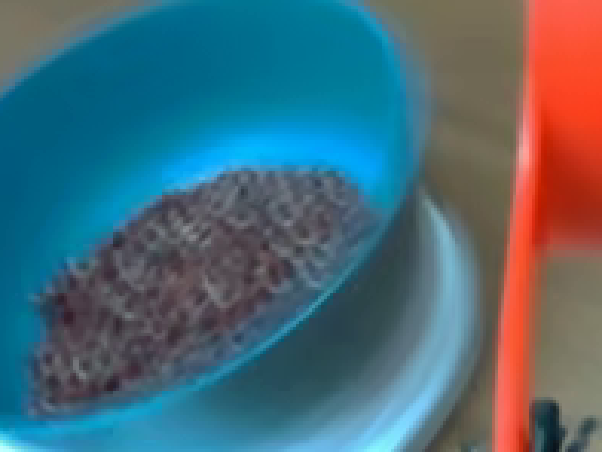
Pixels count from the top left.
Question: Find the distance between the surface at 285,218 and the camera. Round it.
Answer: 14 inches

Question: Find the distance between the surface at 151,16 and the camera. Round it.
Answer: 14 inches

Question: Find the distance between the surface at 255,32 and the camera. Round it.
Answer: 14 inches

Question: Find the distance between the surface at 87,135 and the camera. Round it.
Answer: 15 inches

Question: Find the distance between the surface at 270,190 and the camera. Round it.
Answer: 15 inches

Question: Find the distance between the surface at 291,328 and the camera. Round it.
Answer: 10 inches

